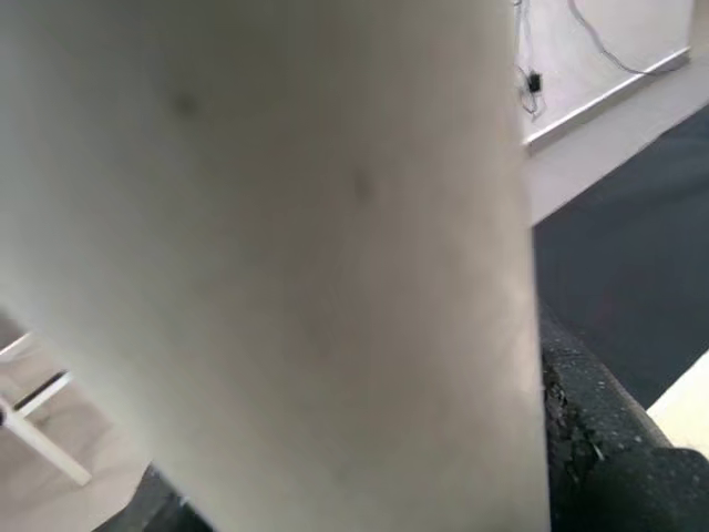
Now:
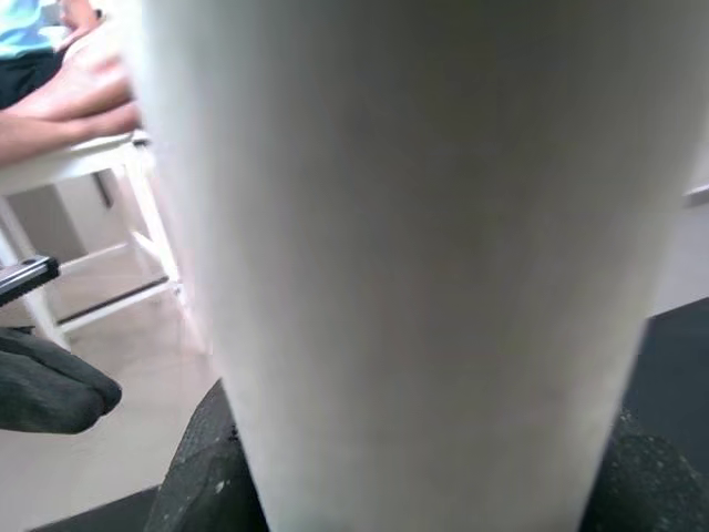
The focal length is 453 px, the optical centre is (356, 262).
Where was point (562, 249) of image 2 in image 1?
out of view
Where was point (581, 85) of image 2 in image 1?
out of view
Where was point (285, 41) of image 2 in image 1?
out of view
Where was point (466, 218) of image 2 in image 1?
out of view
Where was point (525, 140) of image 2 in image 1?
out of view
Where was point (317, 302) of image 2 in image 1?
out of view
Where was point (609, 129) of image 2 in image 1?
out of view
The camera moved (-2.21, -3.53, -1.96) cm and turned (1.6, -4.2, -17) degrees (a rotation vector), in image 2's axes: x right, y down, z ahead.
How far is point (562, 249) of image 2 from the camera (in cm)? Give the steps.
Same point in image 1: out of view, so can't triangulate
Depth by eye ≈ 4.5 cm
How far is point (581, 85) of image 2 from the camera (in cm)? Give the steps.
Same point in image 1: out of view, so can't triangulate
Depth by eye ≈ 3.9 cm
